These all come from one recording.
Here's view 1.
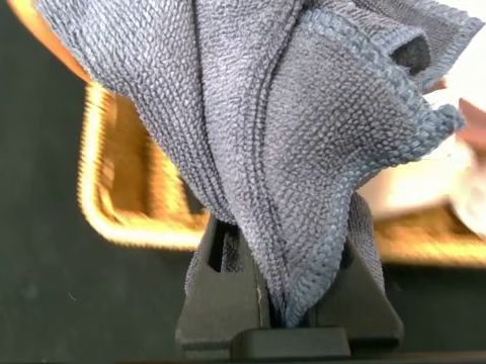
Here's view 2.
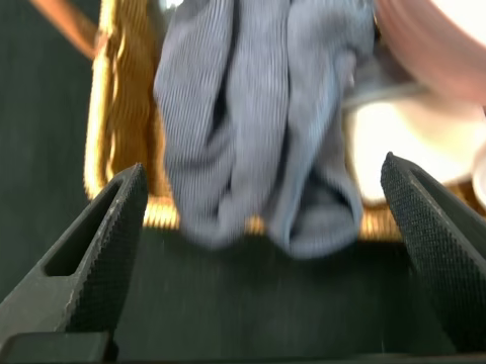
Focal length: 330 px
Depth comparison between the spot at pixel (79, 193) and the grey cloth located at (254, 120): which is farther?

The spot at pixel (79, 193).

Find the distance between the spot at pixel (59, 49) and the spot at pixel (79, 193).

11.7 cm.

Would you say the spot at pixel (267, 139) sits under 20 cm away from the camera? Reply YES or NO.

YES.

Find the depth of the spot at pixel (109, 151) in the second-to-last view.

19.1 cm.

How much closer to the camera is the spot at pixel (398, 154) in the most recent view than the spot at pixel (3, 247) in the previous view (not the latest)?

5.2 cm.

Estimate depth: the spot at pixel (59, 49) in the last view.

25.3 cm.

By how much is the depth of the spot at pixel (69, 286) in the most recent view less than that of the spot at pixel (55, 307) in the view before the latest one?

15.7 cm.

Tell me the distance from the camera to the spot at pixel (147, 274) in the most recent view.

22.5 cm.

